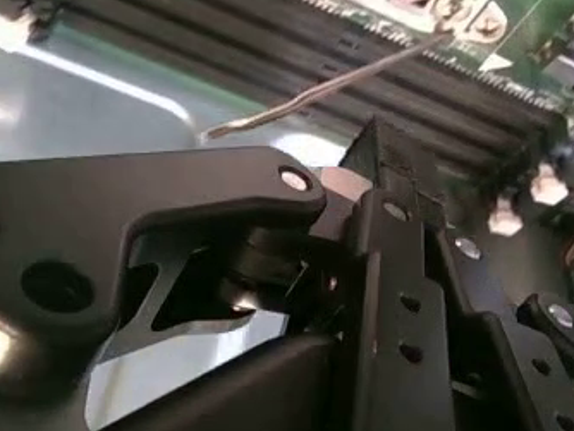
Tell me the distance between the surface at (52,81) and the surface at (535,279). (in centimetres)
15.5 centimetres
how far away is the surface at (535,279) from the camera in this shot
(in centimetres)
21.3 centimetres
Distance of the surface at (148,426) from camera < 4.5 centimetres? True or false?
false
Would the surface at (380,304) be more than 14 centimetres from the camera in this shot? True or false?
false
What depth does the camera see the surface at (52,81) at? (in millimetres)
187 millimetres
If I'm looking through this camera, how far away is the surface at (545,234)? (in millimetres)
224 millimetres
